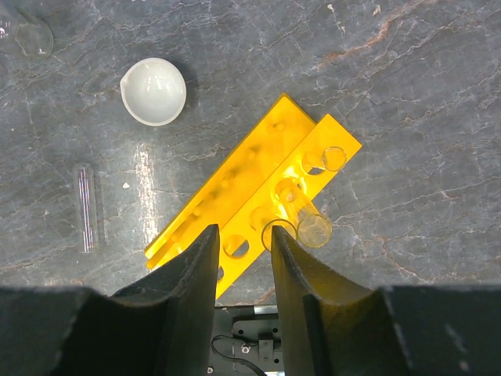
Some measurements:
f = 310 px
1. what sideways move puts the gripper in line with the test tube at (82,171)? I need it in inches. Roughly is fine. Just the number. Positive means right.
-7
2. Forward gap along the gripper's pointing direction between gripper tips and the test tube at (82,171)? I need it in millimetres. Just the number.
154
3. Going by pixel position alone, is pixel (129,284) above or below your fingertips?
below
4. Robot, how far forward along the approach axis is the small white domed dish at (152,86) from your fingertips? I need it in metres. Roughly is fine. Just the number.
0.20
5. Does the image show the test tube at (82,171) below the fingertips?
no
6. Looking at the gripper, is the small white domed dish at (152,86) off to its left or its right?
left
